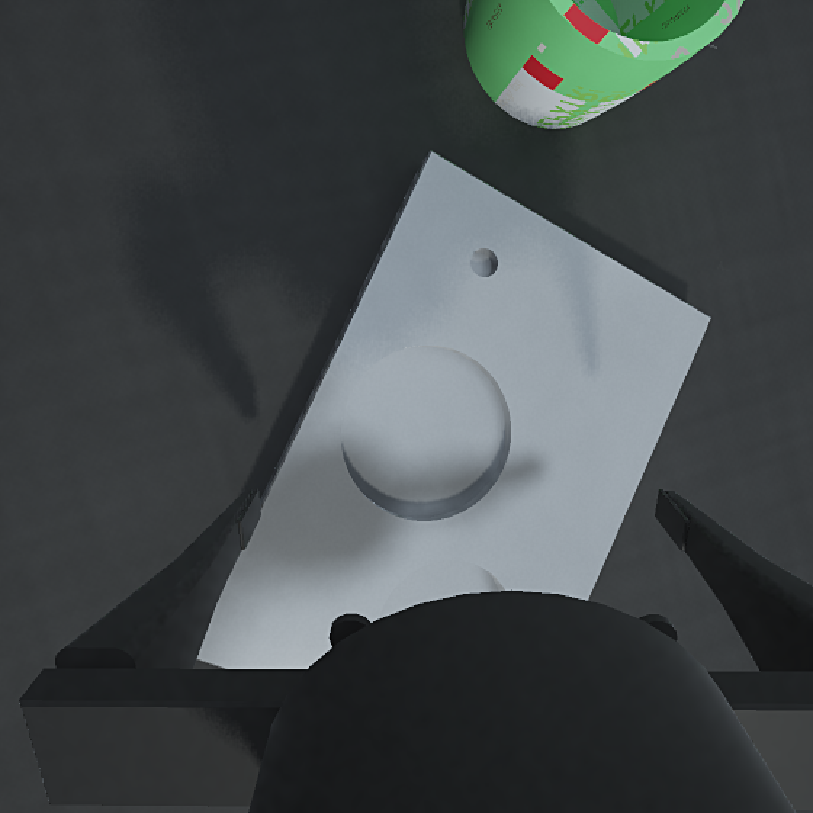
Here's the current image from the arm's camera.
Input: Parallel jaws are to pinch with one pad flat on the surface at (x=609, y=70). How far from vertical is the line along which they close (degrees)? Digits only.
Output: 88
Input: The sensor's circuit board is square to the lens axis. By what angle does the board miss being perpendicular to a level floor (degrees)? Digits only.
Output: 77
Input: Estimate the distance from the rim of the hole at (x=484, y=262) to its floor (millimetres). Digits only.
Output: 4
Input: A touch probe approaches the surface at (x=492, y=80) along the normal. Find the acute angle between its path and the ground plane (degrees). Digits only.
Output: 7
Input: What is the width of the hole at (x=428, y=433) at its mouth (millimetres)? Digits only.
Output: 46
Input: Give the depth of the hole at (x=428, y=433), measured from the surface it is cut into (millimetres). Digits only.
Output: 4
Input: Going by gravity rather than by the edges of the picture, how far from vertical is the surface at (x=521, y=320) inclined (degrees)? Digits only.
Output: 90
